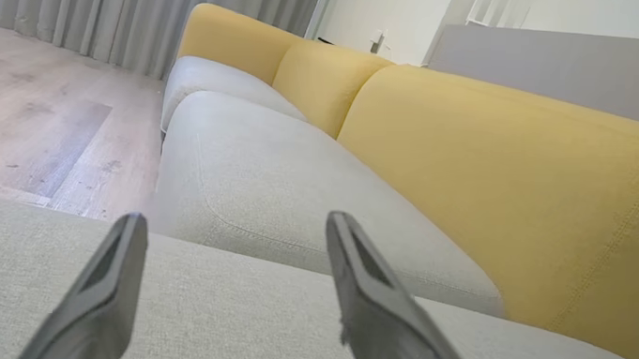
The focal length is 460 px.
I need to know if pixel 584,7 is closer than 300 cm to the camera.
Yes
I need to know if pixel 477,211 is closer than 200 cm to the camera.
Yes
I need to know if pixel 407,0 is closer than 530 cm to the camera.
Yes
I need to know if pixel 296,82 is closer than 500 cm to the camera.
Yes
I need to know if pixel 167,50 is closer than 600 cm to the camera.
Yes
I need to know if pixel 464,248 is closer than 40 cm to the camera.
No
